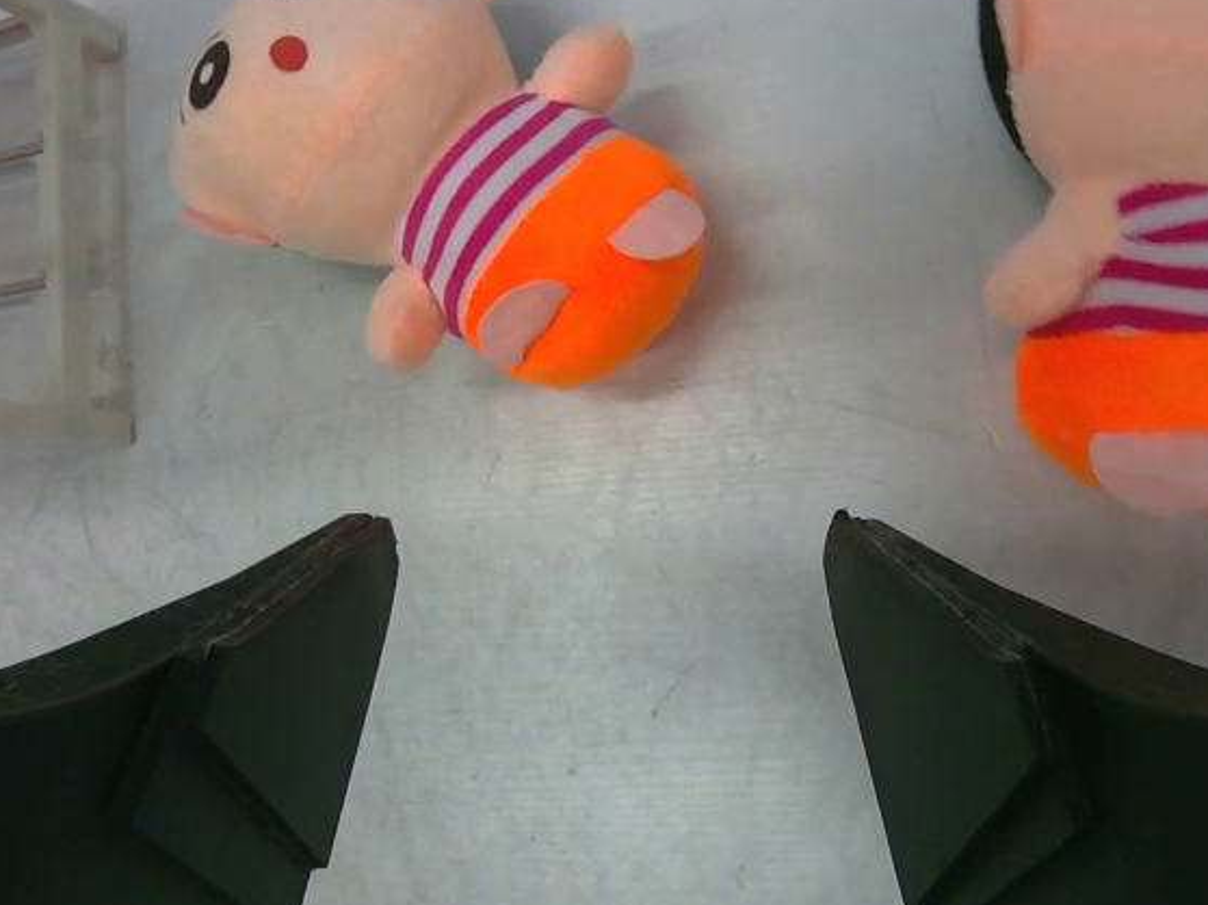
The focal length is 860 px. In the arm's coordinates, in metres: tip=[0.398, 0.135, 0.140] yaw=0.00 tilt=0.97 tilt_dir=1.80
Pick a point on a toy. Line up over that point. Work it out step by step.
Toy: at (362, 126)
Where the gripper would land: (735, 499)
Gap right in the image ≈ -0.088 m
Gap up in the image ≈ 0.105 m
Image right, in the arm's axes = (cos(yaw), sin(yaw)) = (cos(0.00), sin(0.00)) = (1.000, 0.000)
Image up, in the arm's axes = (-sin(yaw), cos(yaw)) = (0.000, 1.000)
Move = gap right * image right + gap up * image up = -0.088 * (1.000, 0.000) + 0.105 * (0.000, 1.000) = (-0.088, 0.105) m
Goal = tip + move = (0.398, 0.135) + (-0.088, 0.105) = (0.310, 0.240) m
Length of the move = sqrt((-0.088)^2 + 0.105^2) = 0.137 m
Lined up before moving (within 0.02 m)? 0.137 >= 0.02, so no
